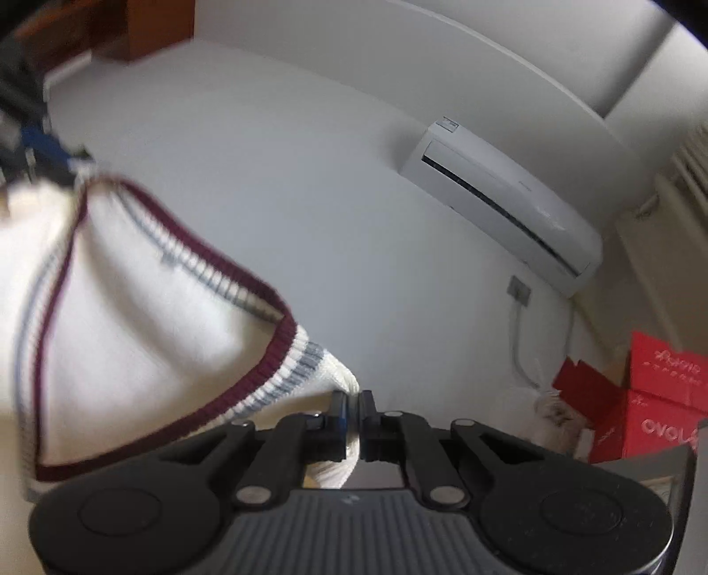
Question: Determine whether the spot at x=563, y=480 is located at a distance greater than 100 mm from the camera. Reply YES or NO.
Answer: NO

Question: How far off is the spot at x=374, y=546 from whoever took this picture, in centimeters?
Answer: roughly 4.3 cm

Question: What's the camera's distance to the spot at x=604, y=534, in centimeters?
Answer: roughly 3.5 cm

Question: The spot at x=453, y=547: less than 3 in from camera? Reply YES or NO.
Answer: YES

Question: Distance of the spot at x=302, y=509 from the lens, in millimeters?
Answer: roughly 51 mm

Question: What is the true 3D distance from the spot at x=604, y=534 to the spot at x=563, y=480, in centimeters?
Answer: roughly 1.6 cm

